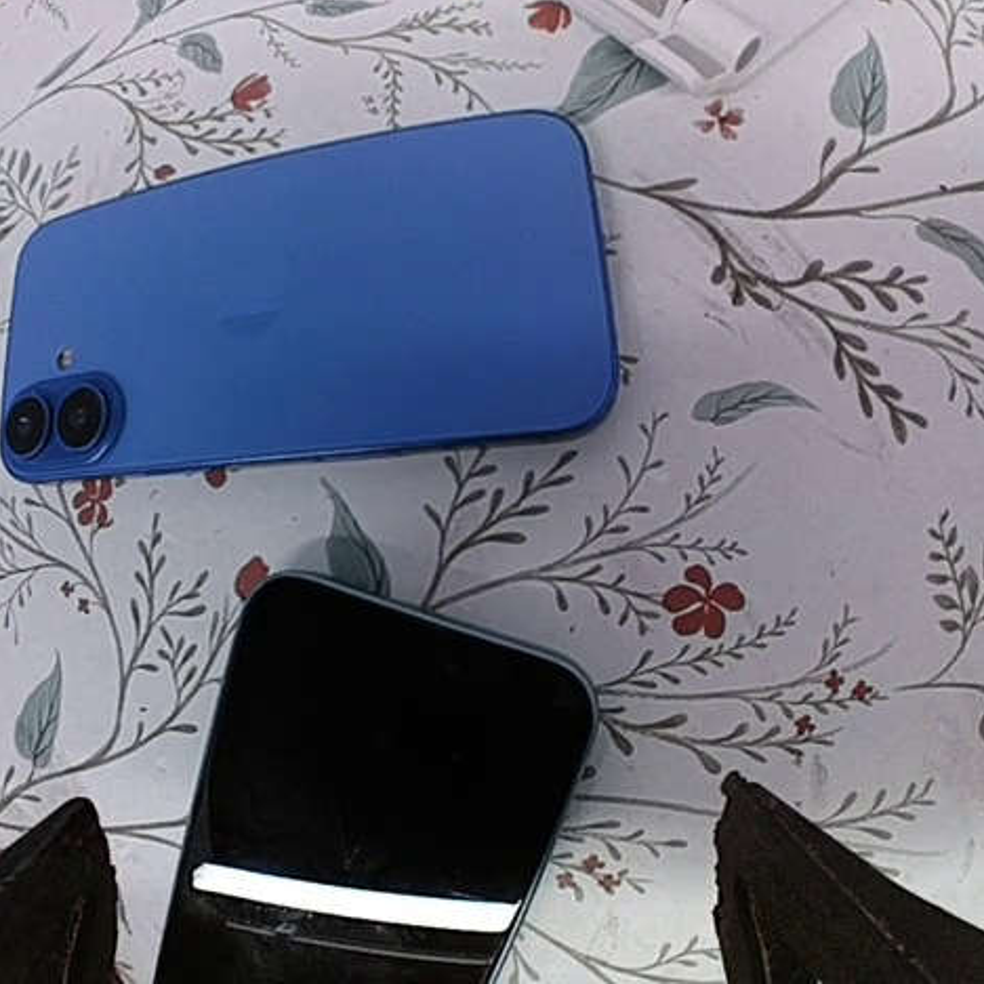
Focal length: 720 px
> In the wrist camera image, what side-to-side and up-down translation aligns the tool tip with the blue phone located at (394, 291)?
Relative to where the gripper currently aims, the blue phone located at (394, 291) lies 0.3 cm left and 6.1 cm up.
> Tell me how much farther the gripper must advance to line up with the blue phone located at (394, 291).
The approach-axis offset between the TCP and the blue phone located at (394, 291) is 7.9 cm.
